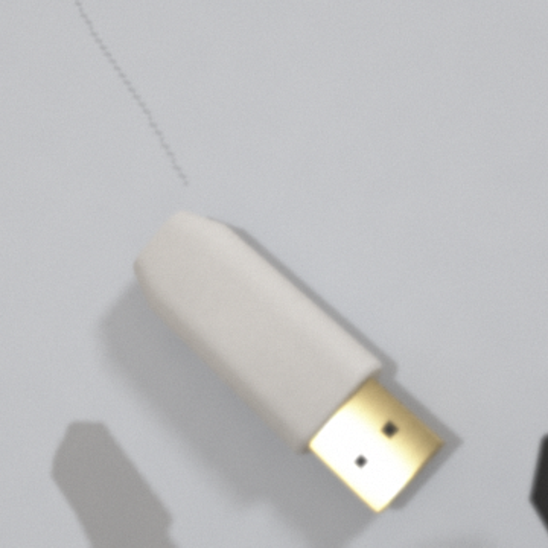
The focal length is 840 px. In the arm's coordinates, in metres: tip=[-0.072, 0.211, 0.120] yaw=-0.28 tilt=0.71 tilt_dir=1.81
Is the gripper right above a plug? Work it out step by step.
Plug: at (283, 356)
Spot straight below the gripper: (264, 462)
Gap right in the picture: about 0.007 m
Gap up in the picture: about 0.013 m
Picture right, in the arm's axes = (cos(yaw), sin(yaw)) = (cos(-0.28), sin(-0.28)) = (0.961, -0.276)
Picture up, in the arm's axes = (-sin(yaw), cos(yaw)) = (0.276, 0.961)
Move = gap right * picture right + gap up * picture up = 0.007 * (0.961, -0.276) + 0.013 * (0.276, 0.961) = (0.010, 0.011) m
Target = tip + move = (-0.072, 0.211) + (0.010, 0.011) = (-0.062, 0.222) m
Distance to move = sqrt(0.010^2 + 0.011^2) = 0.015 m
Lined up (within 0.02 m)? 0.015 < 0.02, so yes
